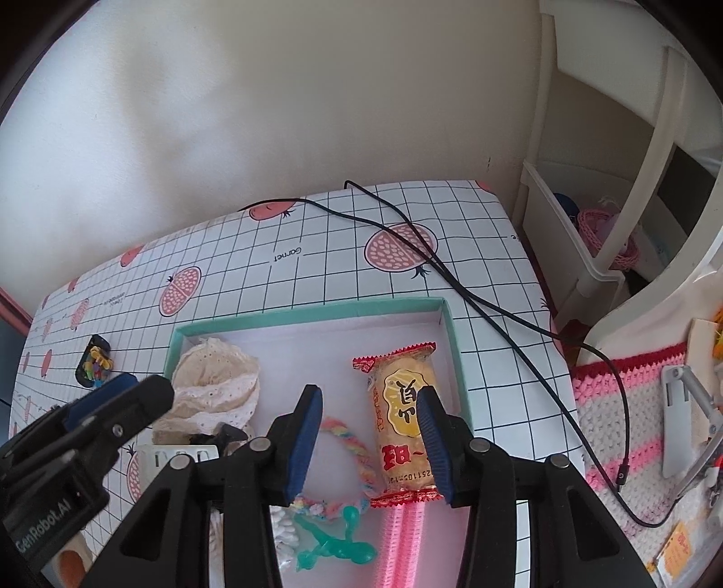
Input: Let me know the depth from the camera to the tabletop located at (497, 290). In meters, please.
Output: 0.221 m.
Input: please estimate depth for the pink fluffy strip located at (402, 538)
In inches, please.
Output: 4.8 in.
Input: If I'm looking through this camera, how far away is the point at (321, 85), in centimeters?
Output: 24.8 cm.
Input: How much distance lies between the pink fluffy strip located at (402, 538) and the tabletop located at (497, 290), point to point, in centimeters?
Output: 20.2 cm.
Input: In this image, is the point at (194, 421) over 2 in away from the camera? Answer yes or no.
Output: Yes.
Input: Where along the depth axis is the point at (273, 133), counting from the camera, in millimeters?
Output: 300 mm.
